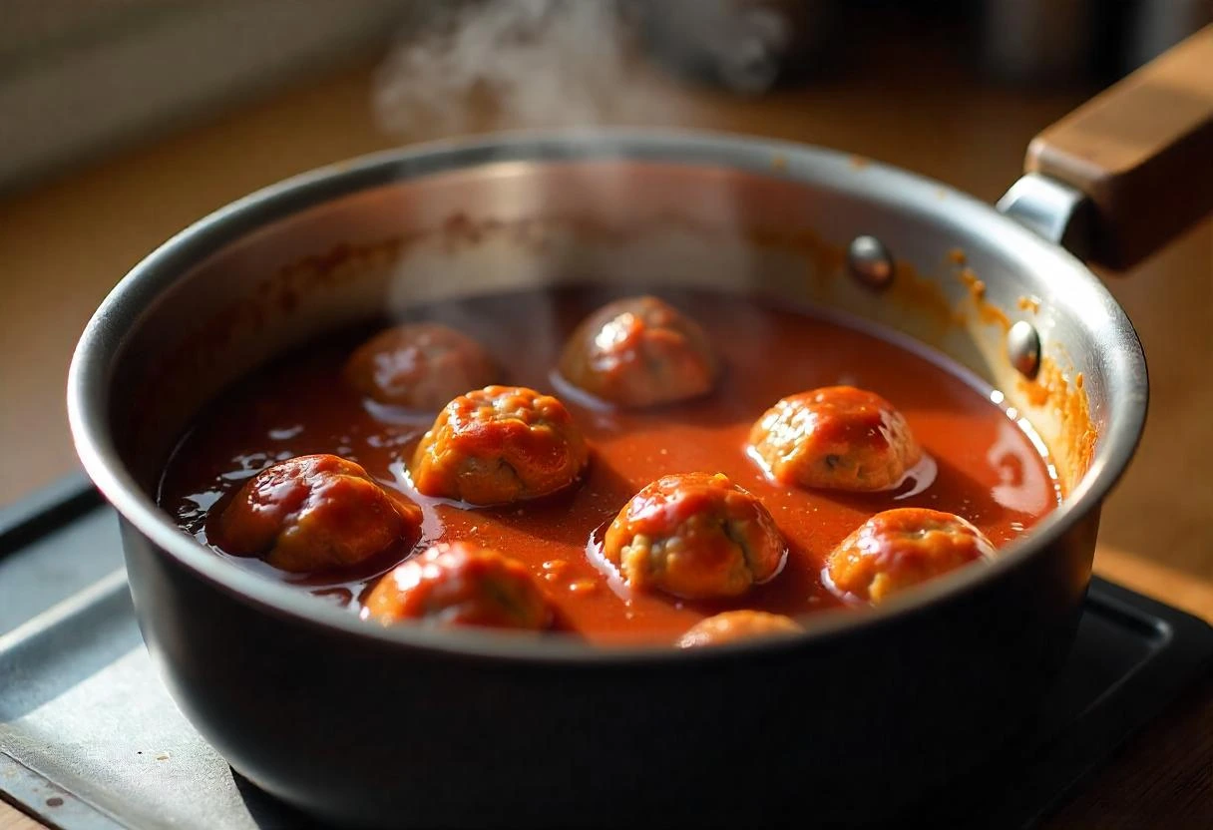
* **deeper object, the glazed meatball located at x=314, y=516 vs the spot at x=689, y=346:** The spot at x=689, y=346.
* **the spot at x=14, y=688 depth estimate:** 0.467 m.
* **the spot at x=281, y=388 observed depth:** 0.530 m.
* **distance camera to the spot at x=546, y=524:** 0.469 m.
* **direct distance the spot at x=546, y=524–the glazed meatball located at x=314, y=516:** 0.053 m.
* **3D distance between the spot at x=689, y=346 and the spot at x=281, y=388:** 0.101 m.
